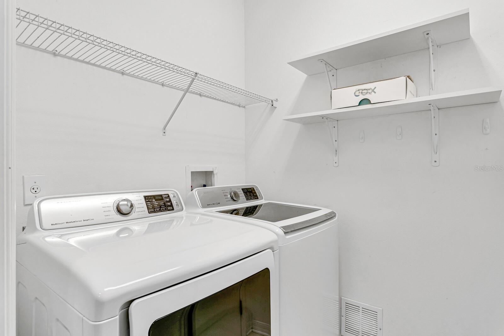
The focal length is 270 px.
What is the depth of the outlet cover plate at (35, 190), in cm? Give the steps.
Endpoints: (30, 175), (30, 204)
True span ≈ 12.2 cm
Span in pixels = 204 − 175 = 29 px
Distance = focal length × true span ÷ span in pixels = 270 × 12.2 ÷ 29 = 113.6 cm
